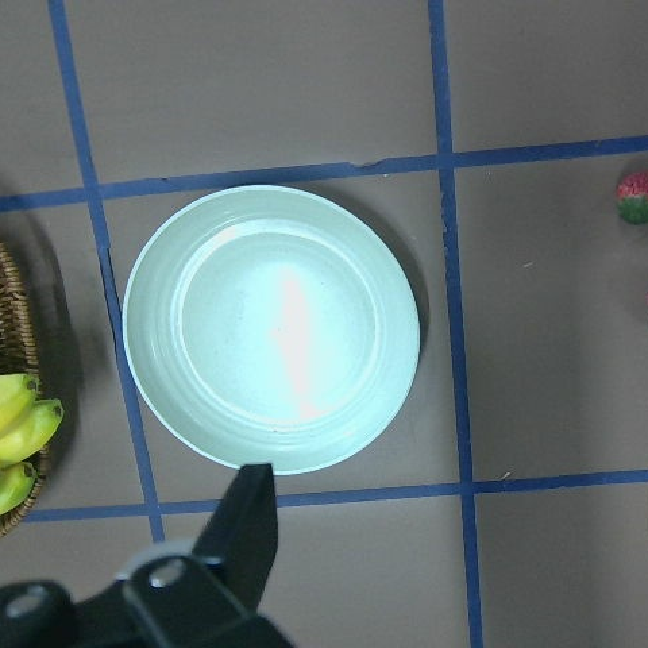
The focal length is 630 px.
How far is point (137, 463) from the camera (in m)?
0.470
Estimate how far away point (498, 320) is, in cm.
44.0
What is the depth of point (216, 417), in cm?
44.8
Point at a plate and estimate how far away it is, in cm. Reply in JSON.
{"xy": [270, 323], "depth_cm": 43.6}
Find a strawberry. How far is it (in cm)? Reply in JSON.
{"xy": [640, 189], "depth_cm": 39.1}
